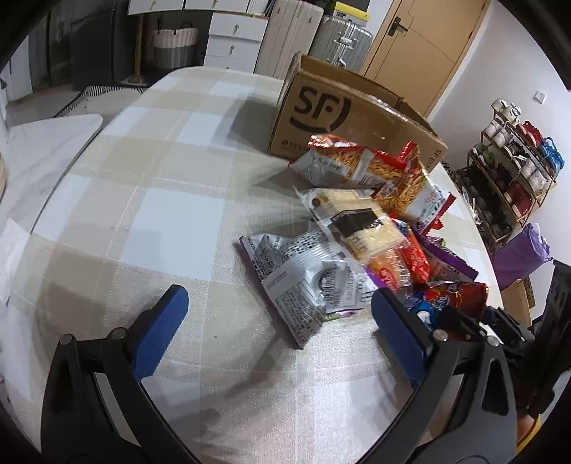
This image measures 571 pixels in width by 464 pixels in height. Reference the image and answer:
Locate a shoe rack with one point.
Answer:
(514, 171)

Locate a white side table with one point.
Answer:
[43, 142]

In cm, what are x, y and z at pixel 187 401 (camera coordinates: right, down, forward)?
(-6.1, 11.7, 10.1)

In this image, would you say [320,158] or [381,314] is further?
[320,158]

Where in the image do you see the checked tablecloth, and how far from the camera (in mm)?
[171,221], 174 mm

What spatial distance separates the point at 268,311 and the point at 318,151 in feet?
0.449

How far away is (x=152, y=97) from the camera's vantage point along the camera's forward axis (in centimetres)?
28.3

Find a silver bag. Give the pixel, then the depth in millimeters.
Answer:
(303,275), 133 millimeters

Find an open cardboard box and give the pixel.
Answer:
(321, 106)

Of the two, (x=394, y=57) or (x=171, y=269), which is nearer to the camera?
(x=171, y=269)

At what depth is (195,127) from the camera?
25.7 centimetres

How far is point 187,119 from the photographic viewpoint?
26.5 cm

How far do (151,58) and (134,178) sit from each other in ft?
6.205

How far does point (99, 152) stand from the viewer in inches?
7.49

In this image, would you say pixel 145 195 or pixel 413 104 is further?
pixel 413 104

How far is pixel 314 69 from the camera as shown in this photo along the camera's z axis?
287 mm

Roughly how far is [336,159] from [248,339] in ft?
0.531

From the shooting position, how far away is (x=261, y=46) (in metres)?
1.176

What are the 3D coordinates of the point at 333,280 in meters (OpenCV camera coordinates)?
(0.036, 0.036, 0.138)

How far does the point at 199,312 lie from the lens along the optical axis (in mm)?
141

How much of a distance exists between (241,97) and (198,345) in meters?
0.380

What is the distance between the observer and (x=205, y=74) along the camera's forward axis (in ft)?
1.249

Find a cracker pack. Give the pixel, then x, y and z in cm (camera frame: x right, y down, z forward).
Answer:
(357, 221), at (5.6, -0.2, 14.9)
